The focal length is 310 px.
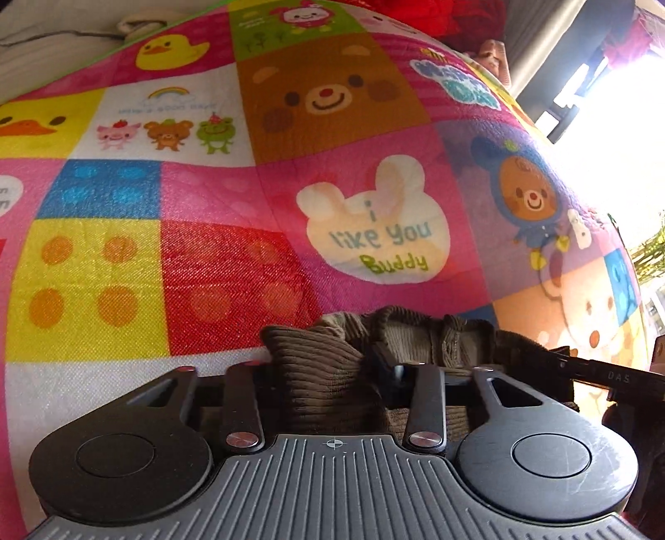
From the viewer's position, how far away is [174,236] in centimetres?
17.9

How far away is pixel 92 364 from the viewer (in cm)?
10.9

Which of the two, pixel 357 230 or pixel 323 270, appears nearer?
pixel 323 270

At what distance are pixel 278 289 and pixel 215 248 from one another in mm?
49

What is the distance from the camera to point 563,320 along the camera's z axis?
27.6 cm

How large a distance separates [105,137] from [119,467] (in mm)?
323

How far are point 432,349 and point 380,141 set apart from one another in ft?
0.695

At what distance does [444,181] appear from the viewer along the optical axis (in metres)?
0.291

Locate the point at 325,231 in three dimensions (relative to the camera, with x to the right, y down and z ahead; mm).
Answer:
(-7, -37, 266)

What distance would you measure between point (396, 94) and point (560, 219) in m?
0.238

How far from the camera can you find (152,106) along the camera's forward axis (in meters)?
0.286

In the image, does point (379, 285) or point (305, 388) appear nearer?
point (305, 388)

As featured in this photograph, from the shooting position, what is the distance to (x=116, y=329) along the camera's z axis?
4.93 inches

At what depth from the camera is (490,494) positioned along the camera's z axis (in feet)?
0.136

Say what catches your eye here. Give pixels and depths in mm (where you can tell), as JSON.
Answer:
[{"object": "brown corduroy garment", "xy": [328, 374], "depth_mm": 130}, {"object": "colourful cartoon play mat", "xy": [233, 266], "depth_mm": 187}, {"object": "bright window", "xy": [614, 137]}]

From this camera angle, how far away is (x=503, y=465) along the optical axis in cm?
4.8

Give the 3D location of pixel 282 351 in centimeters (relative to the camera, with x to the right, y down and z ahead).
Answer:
(-2.1, 3.2, 12.6)

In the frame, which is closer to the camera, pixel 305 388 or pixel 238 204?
pixel 305 388
